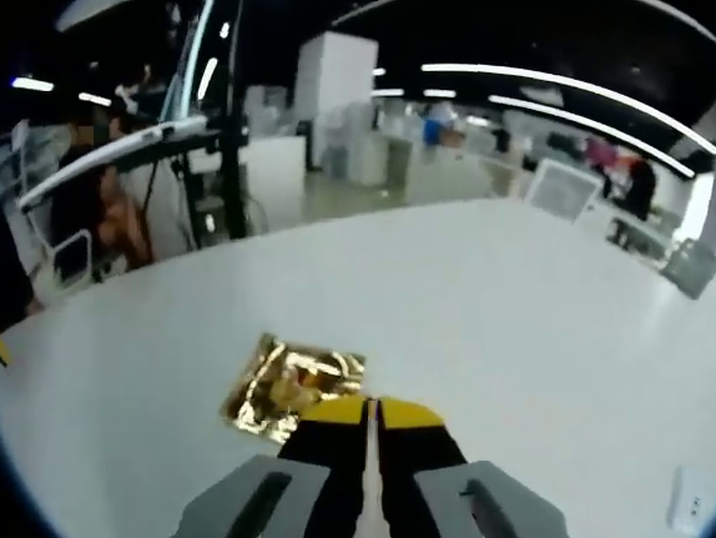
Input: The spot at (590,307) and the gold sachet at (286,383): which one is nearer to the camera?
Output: gold sachet at (286,383)
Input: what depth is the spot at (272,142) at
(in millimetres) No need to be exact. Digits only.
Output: 1477
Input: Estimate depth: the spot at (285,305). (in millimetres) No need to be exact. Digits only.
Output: 199
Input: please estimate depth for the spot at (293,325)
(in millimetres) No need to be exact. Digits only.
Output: 181
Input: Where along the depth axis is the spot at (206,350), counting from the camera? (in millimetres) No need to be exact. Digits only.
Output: 151
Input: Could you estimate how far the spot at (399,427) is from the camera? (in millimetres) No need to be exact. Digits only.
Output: 77
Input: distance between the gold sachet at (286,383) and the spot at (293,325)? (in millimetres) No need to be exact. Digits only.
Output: 51
